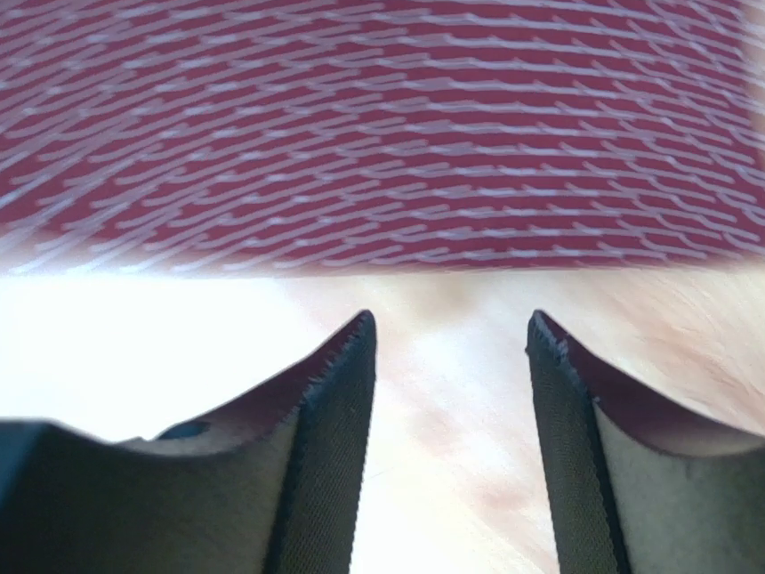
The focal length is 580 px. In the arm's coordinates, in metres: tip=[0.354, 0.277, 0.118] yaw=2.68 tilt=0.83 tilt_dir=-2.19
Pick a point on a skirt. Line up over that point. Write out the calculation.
Skirt: pixel (336, 94)
Spot straight below the gripper: (419, 277)
Offset right in the picture ≈ -0.032 m
Offset up in the picture ≈ 0.077 m
Picture right, in the arm's axes = (cos(yaw), sin(yaw)) = (cos(2.68), sin(2.68)) = (-0.895, 0.445)
Picture up, in the arm's axes = (-sin(yaw), cos(yaw)) = (-0.445, -0.895)
Move = offset right · picture right + offset up · picture up = -0.032 · (-0.895, 0.445) + 0.077 · (-0.445, -0.895) = (-0.006, -0.083) m
Target = tip + move = (0.354, 0.277) + (-0.006, -0.083) = (0.348, 0.194) m
Distance to move = √((-0.006)² + (-0.083)²) = 0.083 m
Lined up to begin with (within 0.02 m)? 0.083 ≥ 0.02, so no
